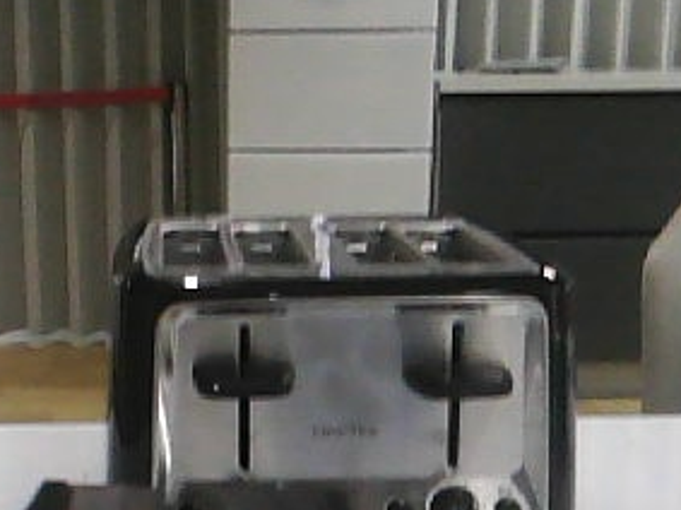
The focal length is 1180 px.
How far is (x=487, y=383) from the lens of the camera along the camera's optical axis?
2.077ft

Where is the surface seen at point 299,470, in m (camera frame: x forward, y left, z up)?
(0.634, 0.022, -0.116)

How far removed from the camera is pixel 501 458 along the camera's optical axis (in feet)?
2.114

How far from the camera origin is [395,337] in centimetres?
63.2

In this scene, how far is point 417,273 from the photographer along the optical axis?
2.114 ft

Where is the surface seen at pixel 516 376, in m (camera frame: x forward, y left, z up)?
(0.639, -0.092, -0.064)

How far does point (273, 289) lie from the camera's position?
625 mm

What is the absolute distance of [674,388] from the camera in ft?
5.435

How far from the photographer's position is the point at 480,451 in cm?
64.3

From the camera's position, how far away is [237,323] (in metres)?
0.620

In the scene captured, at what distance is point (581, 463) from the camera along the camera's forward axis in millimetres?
850
